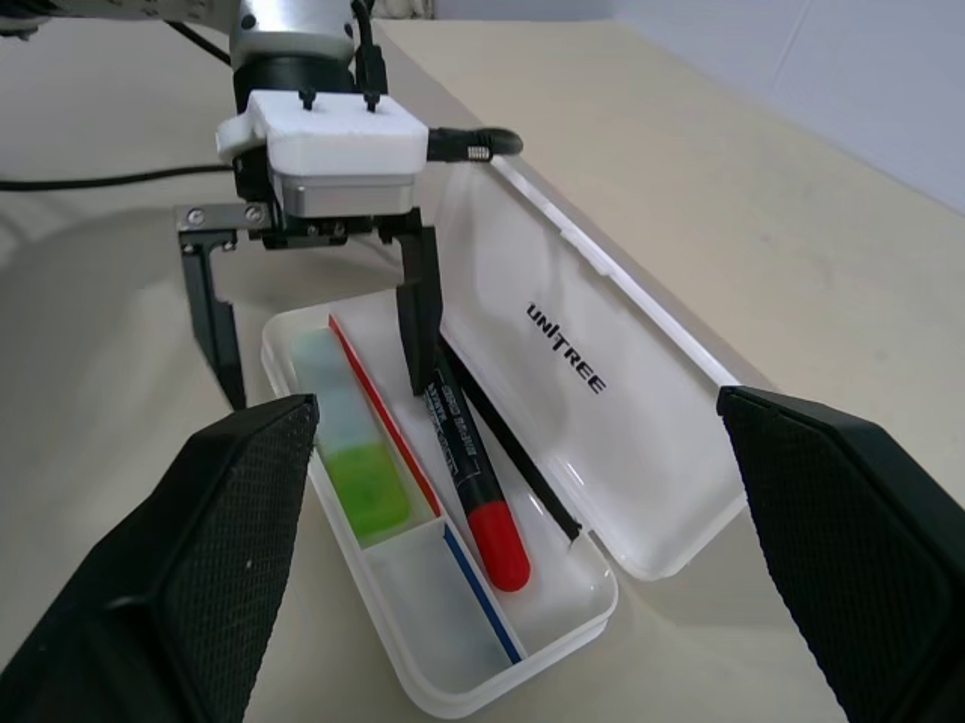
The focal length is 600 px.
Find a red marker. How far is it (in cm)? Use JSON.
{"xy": [471, 467], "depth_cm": 25.1}
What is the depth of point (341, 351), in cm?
29.9
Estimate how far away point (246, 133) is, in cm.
18.6
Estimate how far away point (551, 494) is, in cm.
26.4
